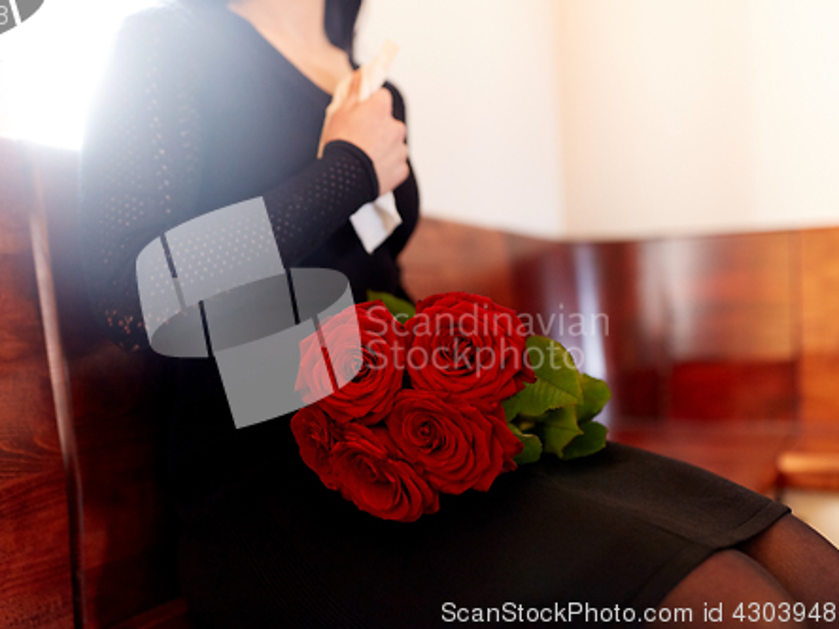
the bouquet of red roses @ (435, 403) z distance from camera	74.3 cm
